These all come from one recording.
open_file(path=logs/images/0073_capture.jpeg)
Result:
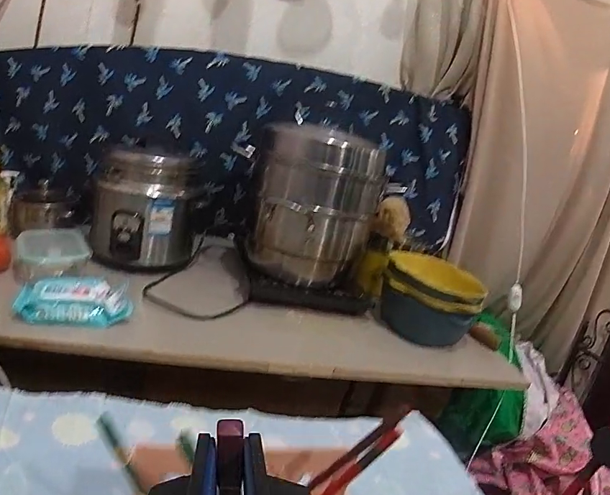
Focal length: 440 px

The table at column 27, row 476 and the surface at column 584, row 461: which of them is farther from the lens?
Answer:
the surface at column 584, row 461
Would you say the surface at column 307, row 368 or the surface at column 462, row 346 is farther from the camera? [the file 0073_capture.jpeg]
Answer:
the surface at column 462, row 346
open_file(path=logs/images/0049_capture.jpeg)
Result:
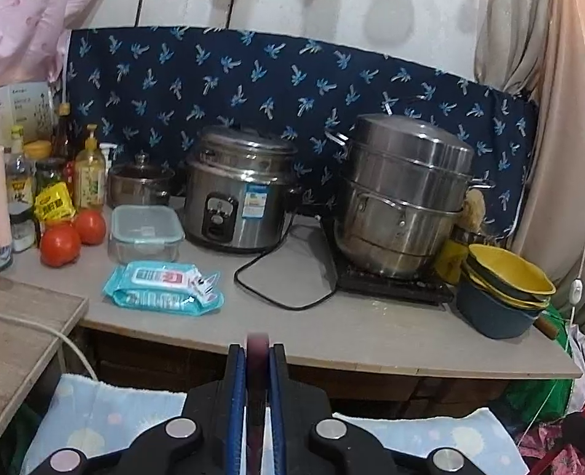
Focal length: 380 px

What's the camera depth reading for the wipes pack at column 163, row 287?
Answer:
~592 millimetres
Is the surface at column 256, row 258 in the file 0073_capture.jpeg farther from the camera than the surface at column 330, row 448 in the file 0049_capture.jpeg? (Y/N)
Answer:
Y
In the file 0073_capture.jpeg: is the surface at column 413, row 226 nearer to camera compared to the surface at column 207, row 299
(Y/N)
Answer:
N
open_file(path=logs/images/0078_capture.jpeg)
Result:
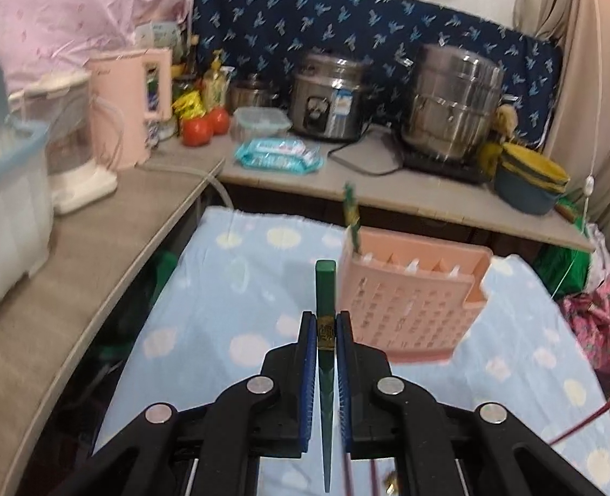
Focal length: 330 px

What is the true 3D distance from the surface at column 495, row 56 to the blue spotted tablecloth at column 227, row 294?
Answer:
~1228 millimetres
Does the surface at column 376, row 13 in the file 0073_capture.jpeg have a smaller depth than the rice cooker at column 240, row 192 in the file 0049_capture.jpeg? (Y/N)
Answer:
N
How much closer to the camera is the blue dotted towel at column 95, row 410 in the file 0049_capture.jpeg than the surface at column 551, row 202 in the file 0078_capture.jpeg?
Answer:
363 millimetres
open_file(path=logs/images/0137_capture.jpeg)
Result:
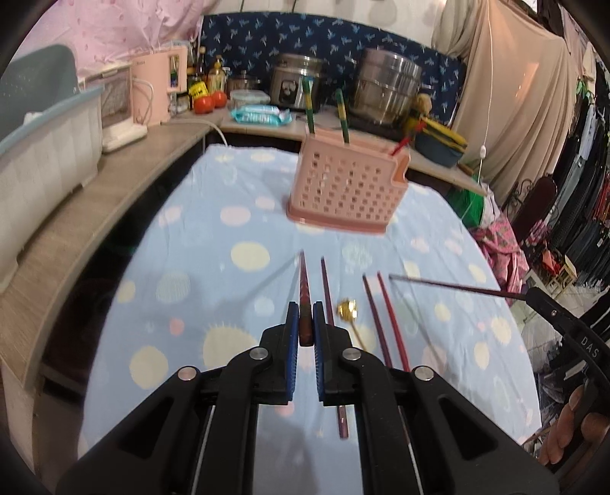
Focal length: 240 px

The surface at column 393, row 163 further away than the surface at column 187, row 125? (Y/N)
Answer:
N
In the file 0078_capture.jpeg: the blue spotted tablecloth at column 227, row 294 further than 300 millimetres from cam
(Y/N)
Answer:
Y
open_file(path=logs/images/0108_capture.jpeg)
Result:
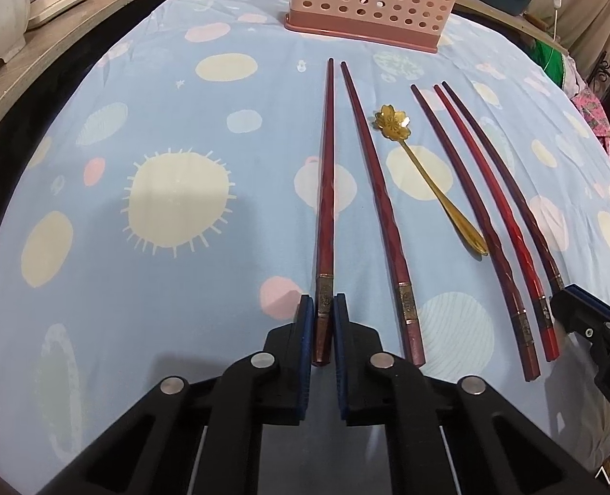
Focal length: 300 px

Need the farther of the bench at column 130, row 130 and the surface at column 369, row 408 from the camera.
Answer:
the bench at column 130, row 130
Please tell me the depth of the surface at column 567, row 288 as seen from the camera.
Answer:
~128 millimetres
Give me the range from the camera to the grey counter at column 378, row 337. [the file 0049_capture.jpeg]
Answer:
~663 millimetres
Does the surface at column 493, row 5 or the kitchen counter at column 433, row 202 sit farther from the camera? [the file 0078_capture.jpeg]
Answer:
the surface at column 493, row 5
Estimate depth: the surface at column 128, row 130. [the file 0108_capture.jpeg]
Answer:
~168 millimetres
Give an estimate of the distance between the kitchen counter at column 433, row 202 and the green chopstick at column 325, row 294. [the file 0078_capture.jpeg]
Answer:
~708 millimetres
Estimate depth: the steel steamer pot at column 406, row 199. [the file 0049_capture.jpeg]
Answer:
~729 millimetres
